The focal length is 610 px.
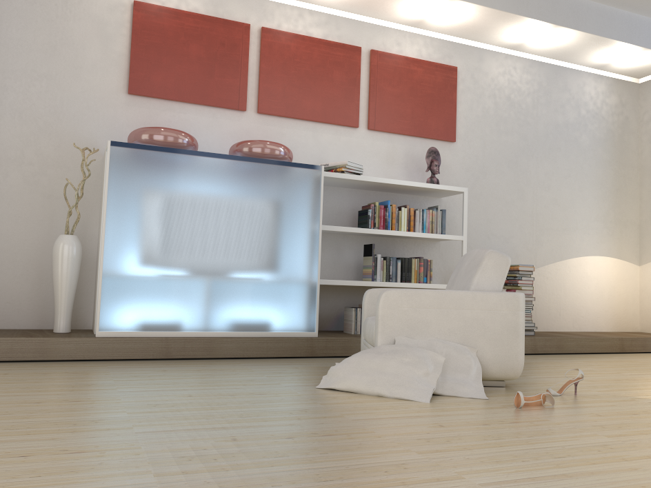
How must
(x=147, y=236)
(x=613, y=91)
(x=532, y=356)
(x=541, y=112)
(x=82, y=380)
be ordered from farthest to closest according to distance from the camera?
(x=613, y=91), (x=541, y=112), (x=532, y=356), (x=147, y=236), (x=82, y=380)

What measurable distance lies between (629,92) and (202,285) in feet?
19.0

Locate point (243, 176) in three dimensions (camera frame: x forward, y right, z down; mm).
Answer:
(4748, -639, -527)

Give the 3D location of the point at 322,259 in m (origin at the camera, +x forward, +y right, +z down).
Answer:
(5.70, -0.03, 0.14)

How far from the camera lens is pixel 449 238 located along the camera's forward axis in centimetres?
571

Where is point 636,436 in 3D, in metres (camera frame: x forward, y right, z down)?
(2.52, 1.29, 0.80)

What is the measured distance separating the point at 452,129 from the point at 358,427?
4403 millimetres

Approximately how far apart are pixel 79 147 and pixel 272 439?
3.21 meters

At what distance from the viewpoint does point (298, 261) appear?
489 cm

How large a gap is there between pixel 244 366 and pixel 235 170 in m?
1.50

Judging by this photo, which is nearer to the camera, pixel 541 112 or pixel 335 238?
pixel 335 238

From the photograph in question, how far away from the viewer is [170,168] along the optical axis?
14.9 ft

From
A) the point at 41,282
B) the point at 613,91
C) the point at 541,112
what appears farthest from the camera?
the point at 613,91

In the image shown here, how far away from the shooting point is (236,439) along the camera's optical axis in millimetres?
2265

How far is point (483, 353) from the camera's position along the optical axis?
360 centimetres

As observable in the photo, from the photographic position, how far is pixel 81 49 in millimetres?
4979

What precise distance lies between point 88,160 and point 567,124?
5.12m

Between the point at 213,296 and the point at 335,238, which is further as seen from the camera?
the point at 335,238

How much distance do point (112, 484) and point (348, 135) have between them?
4557 millimetres

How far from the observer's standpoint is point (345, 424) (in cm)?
256

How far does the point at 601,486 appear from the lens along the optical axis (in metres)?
1.84

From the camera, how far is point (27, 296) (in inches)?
187

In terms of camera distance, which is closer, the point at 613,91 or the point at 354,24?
the point at 354,24
